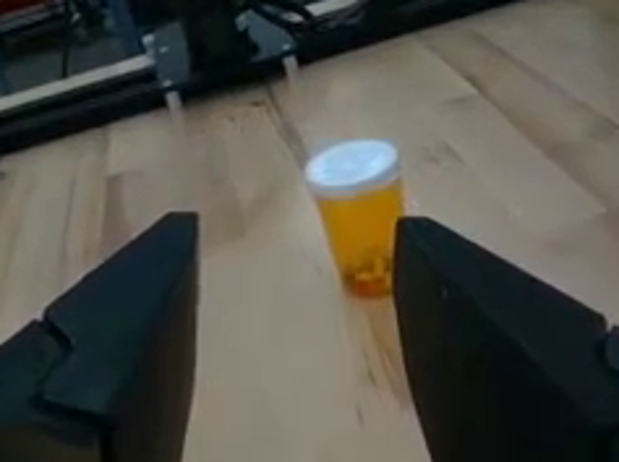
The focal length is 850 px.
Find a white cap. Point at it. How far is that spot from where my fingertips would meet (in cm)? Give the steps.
Where the fingertips would meet: at (315, 262), depth ≈ 11.0 cm
White cap: at (353, 168), depth ≈ 40.1 cm
Ahead = object depth - fingertip depth = 40.1 - 11.0 = 29.1 cm
Right of the fingertips ≈ 4.5 cm
Down from the fingertips ≈ 0.6 cm
Total distance = sqrt(ahead^2 + right^2 + down^2) = sqrt(29.1^2 + 4.5^2 + 0.6^2) = 29.5 cm
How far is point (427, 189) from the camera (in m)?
0.505
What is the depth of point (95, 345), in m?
0.070
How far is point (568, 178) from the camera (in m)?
0.472
